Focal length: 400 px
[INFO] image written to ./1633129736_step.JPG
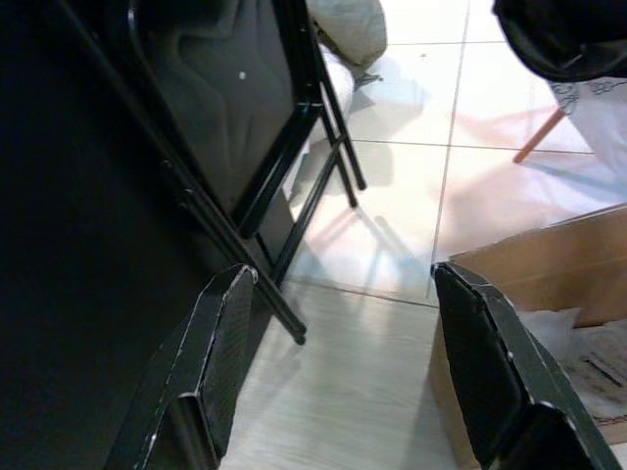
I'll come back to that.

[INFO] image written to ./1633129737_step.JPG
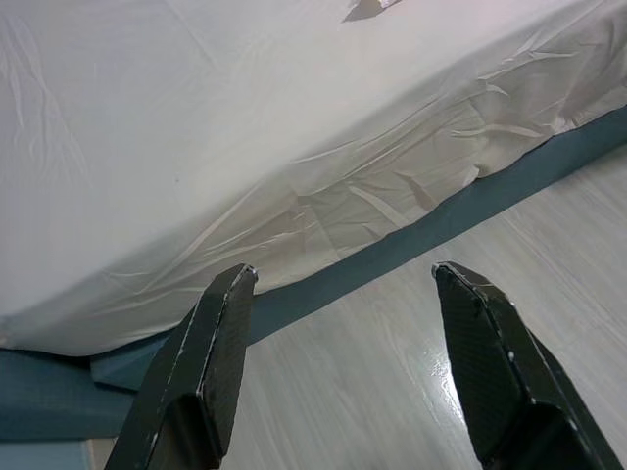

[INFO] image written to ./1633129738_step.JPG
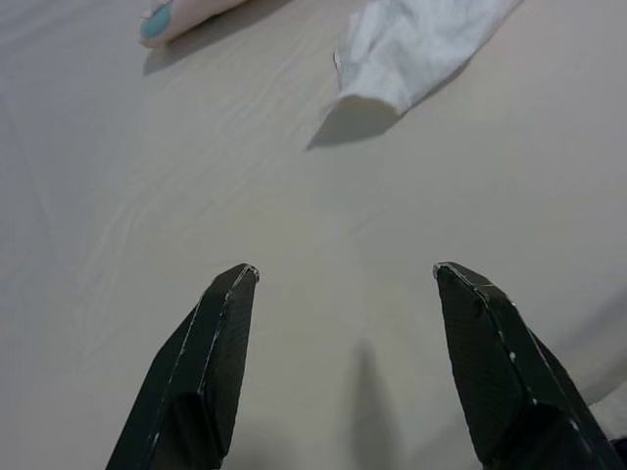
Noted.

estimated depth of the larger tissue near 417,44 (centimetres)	22.3
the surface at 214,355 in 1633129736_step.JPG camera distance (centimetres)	7.6
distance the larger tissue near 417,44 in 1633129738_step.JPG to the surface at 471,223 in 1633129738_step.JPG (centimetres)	11.1
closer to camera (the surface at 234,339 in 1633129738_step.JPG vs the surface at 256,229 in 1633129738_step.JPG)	surface at 234,339 in 1633129738_step.JPG
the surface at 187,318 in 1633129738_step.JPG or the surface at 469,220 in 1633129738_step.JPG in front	surface at 187,318 in 1633129738_step.JPG
